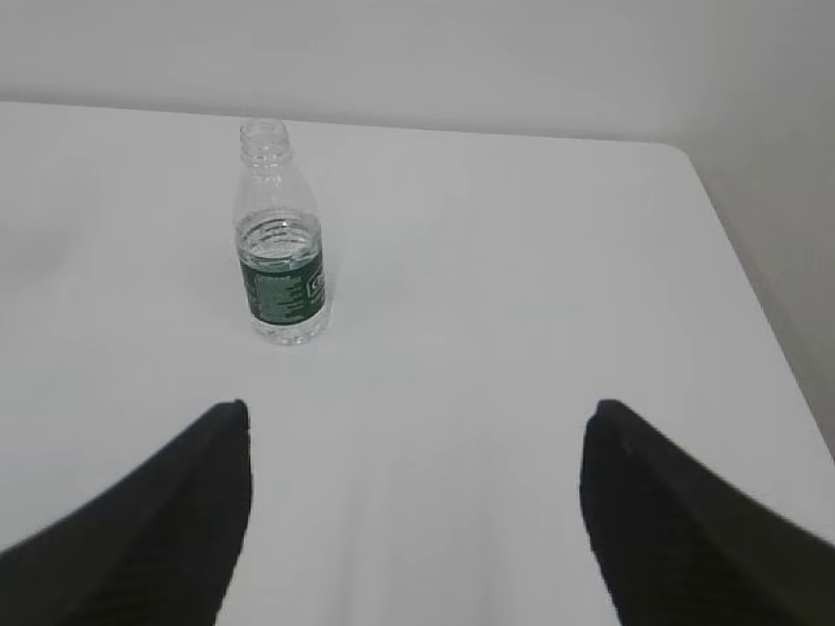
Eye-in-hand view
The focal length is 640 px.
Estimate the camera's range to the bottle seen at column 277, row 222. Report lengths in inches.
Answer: I'd estimate 17.1 inches.
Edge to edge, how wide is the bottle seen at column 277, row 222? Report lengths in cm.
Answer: The bottle seen at column 277, row 222: about 5.9 centimeters.
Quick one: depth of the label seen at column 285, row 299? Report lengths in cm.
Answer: Looks like 46.3 centimeters.
